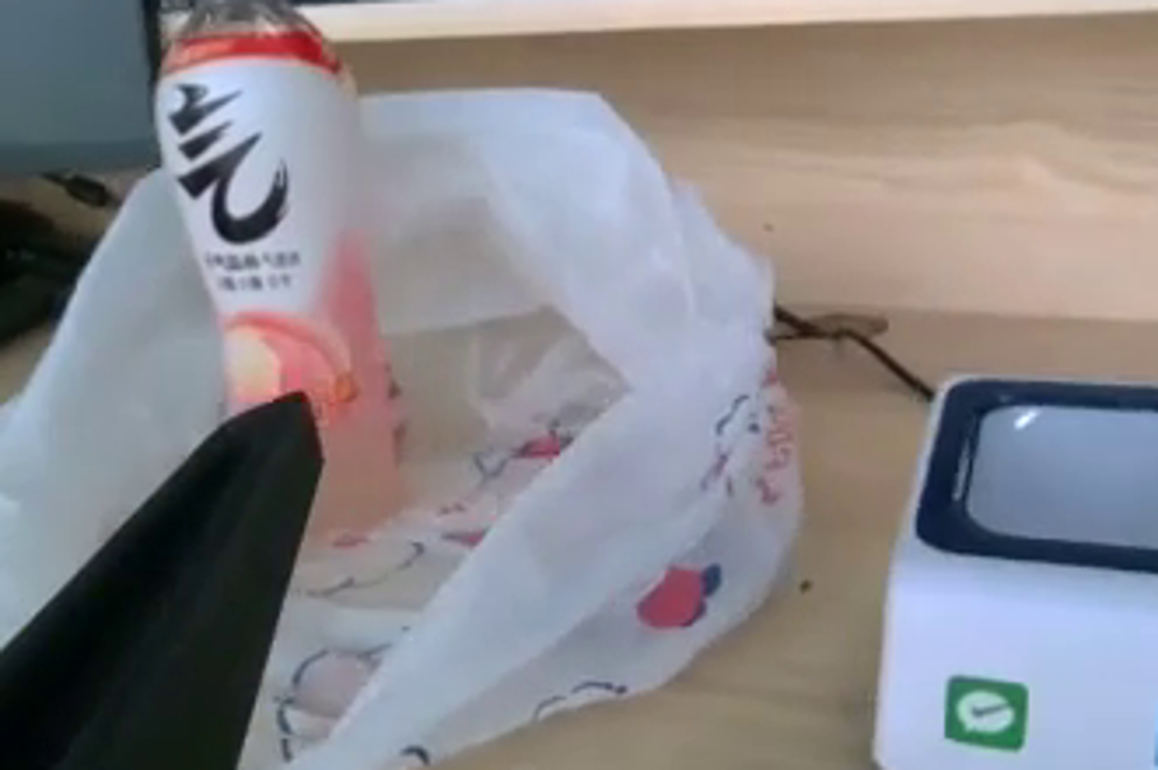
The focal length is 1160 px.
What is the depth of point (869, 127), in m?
0.63
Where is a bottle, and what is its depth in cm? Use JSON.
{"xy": [260, 138], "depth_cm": 38.1}
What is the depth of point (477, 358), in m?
0.55
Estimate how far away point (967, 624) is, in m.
0.27
